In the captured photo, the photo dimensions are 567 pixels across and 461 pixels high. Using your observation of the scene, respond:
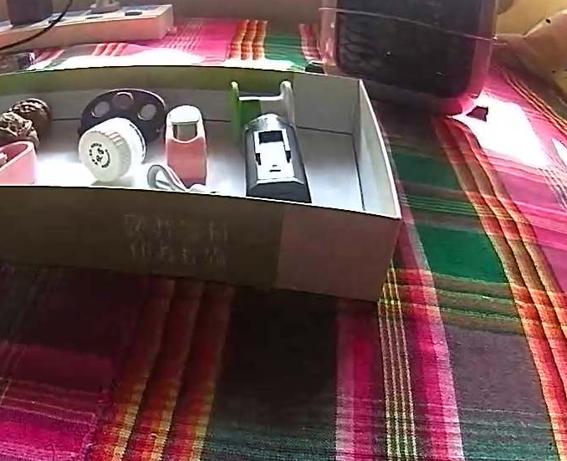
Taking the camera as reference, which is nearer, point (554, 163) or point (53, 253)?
point (53, 253)

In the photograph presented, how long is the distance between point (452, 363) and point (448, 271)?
0.050 m

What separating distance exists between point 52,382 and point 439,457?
11.7cm

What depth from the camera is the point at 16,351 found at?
0.146 meters

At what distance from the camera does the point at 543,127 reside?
0.393 meters

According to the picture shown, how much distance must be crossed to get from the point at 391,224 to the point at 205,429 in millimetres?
85

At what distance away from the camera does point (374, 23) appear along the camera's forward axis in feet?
1.065

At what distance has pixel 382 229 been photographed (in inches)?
6.44

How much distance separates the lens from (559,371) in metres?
0.166

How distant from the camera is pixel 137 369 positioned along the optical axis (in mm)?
146

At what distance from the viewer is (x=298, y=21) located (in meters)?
0.601

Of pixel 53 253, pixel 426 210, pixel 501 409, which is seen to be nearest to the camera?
pixel 501 409

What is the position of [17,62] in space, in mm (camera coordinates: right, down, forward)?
(-216, -159, 388)

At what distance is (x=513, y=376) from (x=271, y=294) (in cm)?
9.0

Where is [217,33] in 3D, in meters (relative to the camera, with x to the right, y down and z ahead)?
(-0.060, -0.209, 0.510)

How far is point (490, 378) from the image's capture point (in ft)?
0.520

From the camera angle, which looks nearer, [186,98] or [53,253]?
[53,253]
